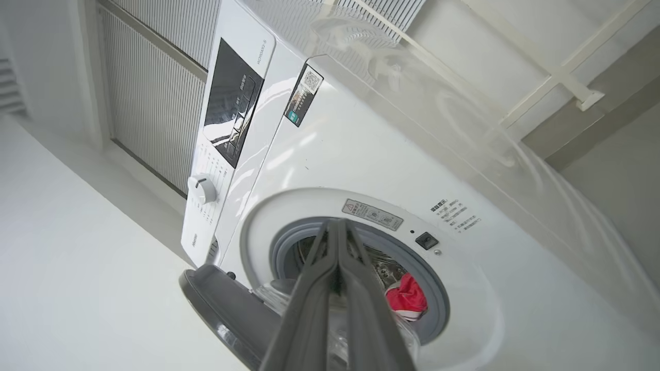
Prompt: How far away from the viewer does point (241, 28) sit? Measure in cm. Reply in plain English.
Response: In camera coordinates, point (241, 28) has a depth of 25.8 centimetres.

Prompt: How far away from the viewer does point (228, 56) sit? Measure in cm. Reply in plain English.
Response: In camera coordinates, point (228, 56) has a depth of 28.2 centimetres.

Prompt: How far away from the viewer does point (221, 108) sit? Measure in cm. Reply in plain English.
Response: In camera coordinates, point (221, 108) has a depth of 33.1 centimetres.

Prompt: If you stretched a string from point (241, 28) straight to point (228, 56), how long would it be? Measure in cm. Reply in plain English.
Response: The actual distance between point (241, 28) and point (228, 56) is close to 3.7 centimetres.

